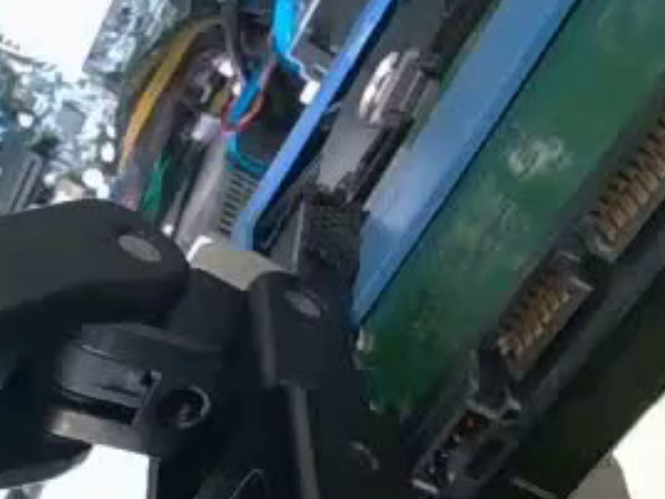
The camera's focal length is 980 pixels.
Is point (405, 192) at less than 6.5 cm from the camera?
No
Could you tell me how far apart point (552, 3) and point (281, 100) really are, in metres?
0.235 m
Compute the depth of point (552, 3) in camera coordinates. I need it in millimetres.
123 mm
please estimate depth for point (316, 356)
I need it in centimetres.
10.7 cm
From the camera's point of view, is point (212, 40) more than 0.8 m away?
No
